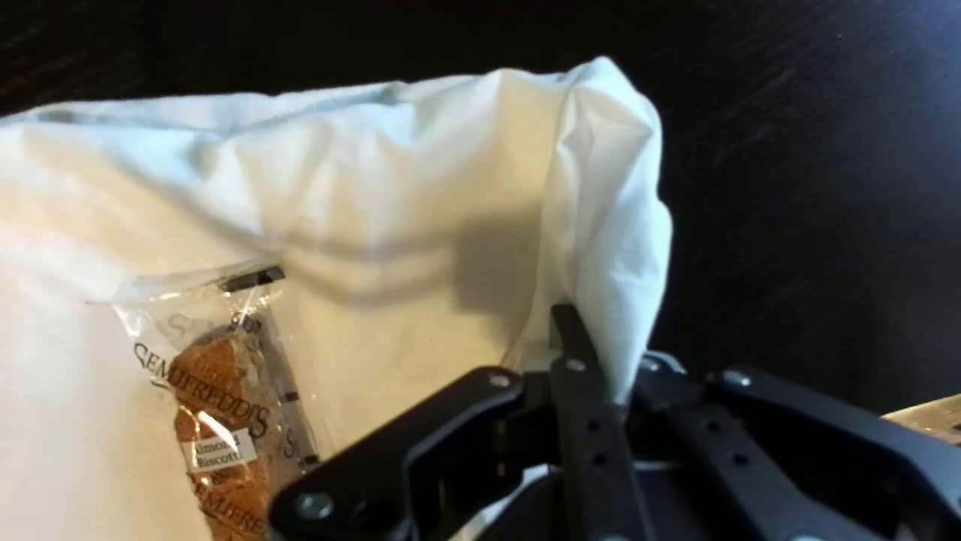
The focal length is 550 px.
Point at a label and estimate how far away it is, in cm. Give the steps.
Pixel: (212, 453)
Endpoints: (186, 459), (252, 444)
Apparent size = √((252 − 186)² + (459 − 444)²) = 68 px
Physical size ≈ 2.1 cm
Depth = focal length × physical size / apparent size = 550 × 2.1 / 68 = 17.0 cm
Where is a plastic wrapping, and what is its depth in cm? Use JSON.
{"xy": [208, 336], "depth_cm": 16.8}
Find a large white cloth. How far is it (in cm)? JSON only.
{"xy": [448, 201], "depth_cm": 16.9}
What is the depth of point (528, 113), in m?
0.16
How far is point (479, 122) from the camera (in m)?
0.16
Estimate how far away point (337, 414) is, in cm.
18.5
